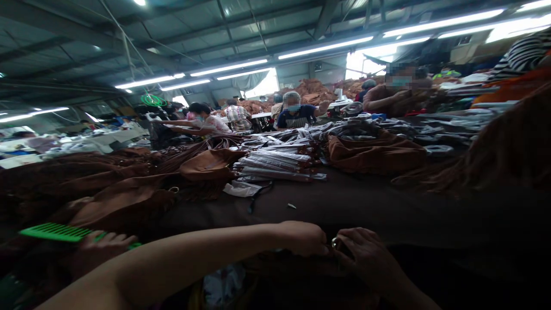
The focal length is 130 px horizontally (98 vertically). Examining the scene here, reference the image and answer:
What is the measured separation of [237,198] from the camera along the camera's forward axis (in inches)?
19.62

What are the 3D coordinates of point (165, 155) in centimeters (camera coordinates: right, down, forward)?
(-87.3, 2.2, 106.0)

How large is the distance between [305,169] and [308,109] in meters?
1.180

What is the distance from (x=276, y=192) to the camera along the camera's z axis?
47.9 cm

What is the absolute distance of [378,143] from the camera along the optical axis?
581 mm

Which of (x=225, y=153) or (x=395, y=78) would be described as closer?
(x=225, y=153)

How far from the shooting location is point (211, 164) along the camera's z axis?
0.701 meters

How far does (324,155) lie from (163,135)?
1975mm

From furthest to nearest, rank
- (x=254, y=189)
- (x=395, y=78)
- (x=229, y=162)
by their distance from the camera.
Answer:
1. (x=395, y=78)
2. (x=229, y=162)
3. (x=254, y=189)

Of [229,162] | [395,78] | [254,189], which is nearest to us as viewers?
[254,189]

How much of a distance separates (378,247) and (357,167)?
0.326m

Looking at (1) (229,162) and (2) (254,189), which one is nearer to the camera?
(2) (254,189)

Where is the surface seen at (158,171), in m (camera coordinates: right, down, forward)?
(-0.713, 0.145, 0.812)

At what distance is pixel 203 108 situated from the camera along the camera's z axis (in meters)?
1.481

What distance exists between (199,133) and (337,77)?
9.059 m

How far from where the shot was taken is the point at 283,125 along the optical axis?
1.584m

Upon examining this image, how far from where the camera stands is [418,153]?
1.606 ft

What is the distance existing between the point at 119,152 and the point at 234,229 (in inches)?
44.87

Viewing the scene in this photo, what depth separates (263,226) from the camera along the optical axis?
9.28 inches

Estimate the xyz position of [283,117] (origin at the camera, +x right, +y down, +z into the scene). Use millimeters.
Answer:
(78, -558, 1546)

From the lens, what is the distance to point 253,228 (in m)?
0.225

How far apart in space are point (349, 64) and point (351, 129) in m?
9.247
